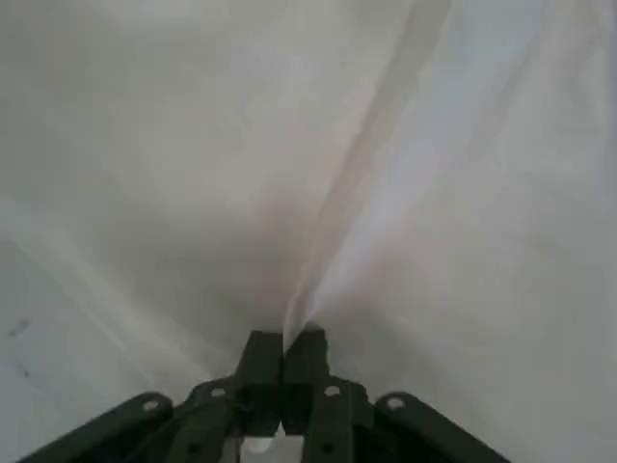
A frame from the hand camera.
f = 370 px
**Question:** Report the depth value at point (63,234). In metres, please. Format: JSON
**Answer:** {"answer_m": 0.169}

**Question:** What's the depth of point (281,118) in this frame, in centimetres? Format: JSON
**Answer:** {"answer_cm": 16.1}

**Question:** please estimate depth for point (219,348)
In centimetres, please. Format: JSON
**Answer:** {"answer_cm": 17.3}

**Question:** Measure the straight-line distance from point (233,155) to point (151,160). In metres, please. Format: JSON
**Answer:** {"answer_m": 0.037}

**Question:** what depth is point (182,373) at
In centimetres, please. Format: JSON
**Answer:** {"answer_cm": 17.2}

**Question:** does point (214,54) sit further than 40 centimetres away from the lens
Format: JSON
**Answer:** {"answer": false}

